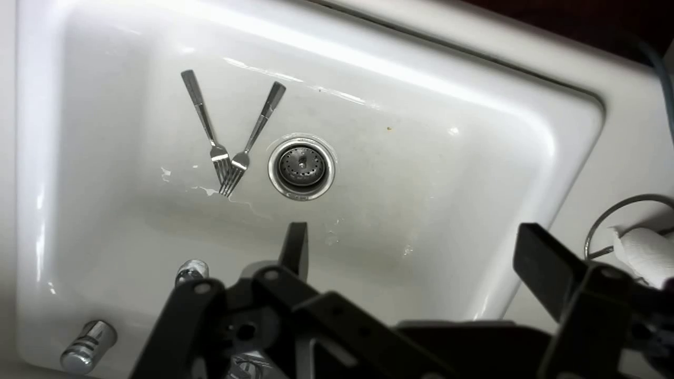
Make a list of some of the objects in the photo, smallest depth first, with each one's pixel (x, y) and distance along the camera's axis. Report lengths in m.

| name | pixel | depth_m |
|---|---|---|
| white paper towel roll | [650, 254] | 0.466 |
| white sink | [441, 153] | 0.598 |
| silver fork | [220, 158] | 0.651 |
| silver fork | [240, 162] | 0.657 |
| metal sink strainer | [300, 168] | 0.659 |

